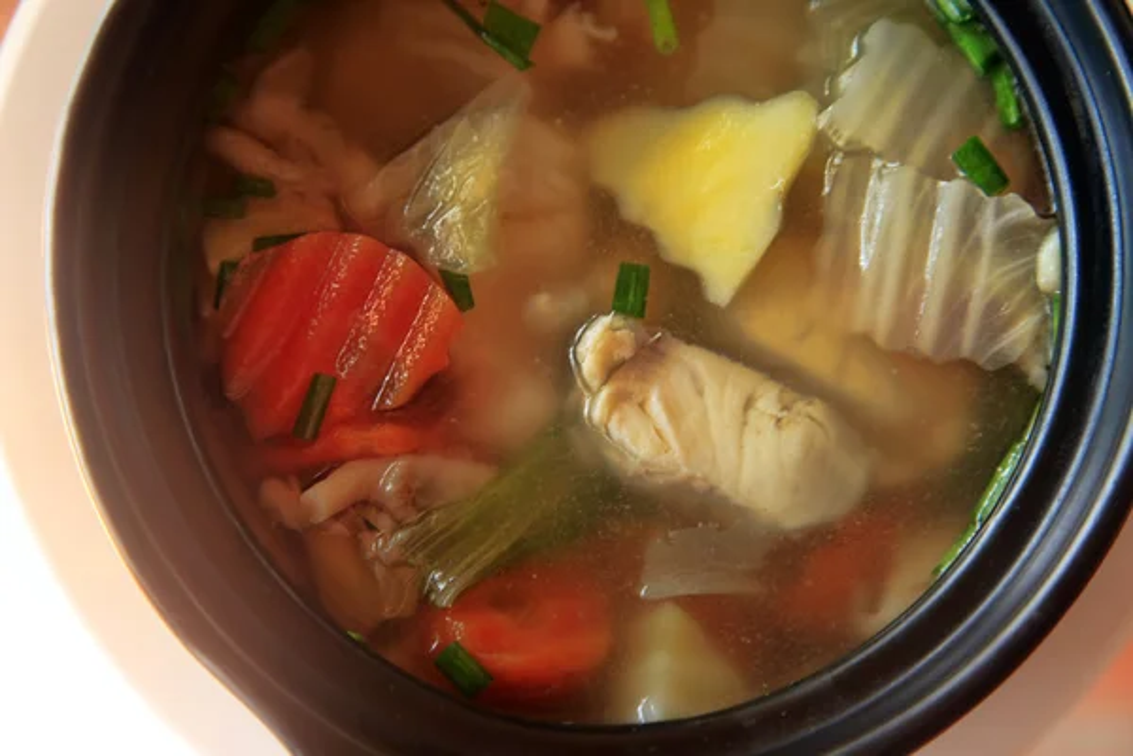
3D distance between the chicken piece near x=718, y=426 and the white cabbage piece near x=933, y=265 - 4.4 cm.
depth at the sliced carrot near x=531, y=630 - 26.2 cm.
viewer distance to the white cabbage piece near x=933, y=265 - 26.5 cm.
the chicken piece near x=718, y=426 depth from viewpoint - 26.5 cm.
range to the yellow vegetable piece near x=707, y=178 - 26.5 cm.
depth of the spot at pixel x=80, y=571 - 26.2 cm.
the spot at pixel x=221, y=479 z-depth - 25.1 cm.
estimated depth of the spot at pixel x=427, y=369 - 26.4 cm.
